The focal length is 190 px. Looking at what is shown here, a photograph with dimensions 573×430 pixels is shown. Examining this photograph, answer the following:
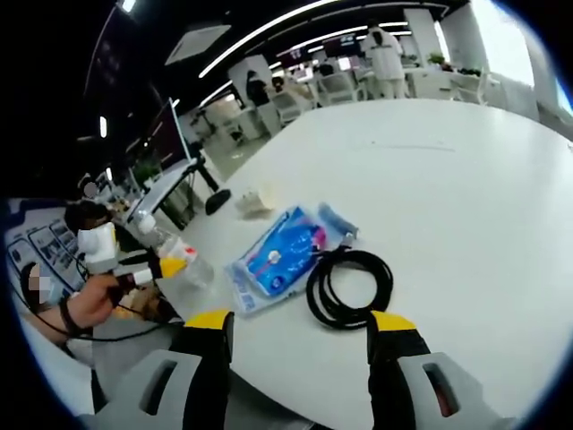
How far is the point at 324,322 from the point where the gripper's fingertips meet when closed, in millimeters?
98

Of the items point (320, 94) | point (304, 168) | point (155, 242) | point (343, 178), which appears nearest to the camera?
point (155, 242)

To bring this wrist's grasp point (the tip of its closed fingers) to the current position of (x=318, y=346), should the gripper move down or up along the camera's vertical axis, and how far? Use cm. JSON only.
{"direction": "down", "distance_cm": 9.2}

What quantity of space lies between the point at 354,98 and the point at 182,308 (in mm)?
2944

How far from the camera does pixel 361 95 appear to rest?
224.9cm

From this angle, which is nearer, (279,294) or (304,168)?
(279,294)

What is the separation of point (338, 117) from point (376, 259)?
2.443 feet

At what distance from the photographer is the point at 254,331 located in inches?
9.26

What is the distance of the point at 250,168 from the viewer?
0.67 metres

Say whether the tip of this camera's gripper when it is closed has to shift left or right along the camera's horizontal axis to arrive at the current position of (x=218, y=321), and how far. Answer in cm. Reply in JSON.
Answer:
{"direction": "left", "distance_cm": 5.3}

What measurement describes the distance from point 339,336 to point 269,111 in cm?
356.6

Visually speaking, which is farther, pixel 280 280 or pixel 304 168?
pixel 304 168

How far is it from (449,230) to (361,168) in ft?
0.81

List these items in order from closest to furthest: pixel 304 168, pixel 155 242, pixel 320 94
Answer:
pixel 155 242, pixel 304 168, pixel 320 94

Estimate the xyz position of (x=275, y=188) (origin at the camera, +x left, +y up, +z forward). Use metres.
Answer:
(0.053, 0.091, 0.486)

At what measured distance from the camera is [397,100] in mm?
712

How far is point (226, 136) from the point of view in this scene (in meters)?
4.06

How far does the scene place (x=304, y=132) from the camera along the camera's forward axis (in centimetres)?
74.7

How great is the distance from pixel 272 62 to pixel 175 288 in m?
4.46

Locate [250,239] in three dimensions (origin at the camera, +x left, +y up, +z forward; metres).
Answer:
(0.093, -0.033, 0.381)

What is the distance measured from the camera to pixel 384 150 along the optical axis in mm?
426

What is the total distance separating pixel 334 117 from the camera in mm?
768

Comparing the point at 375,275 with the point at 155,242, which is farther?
the point at 155,242

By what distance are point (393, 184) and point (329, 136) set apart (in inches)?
14.48

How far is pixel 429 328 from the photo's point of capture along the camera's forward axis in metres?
0.15

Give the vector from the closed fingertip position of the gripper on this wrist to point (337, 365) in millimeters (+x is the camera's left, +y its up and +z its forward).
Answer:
(-37, -105, 40)

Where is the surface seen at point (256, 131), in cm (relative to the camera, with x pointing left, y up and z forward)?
(83.3, 196.5, 364.0)
